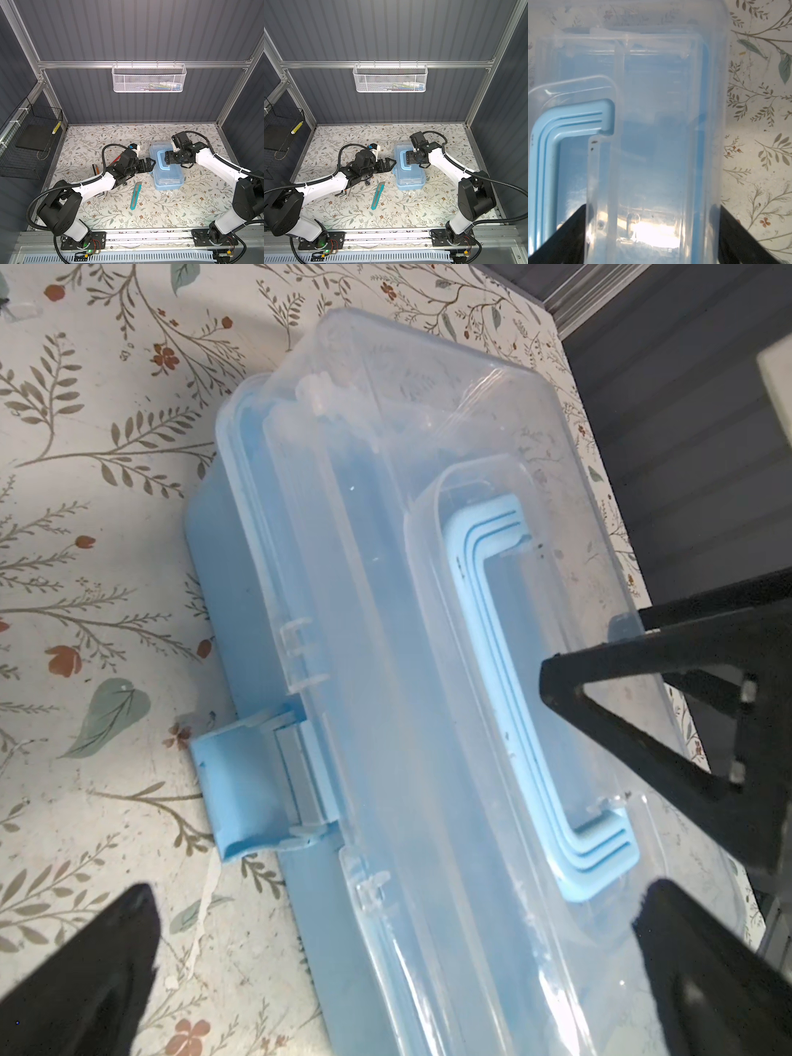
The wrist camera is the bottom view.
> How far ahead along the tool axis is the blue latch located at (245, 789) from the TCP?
7.8 cm
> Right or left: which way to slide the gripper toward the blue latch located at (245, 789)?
left
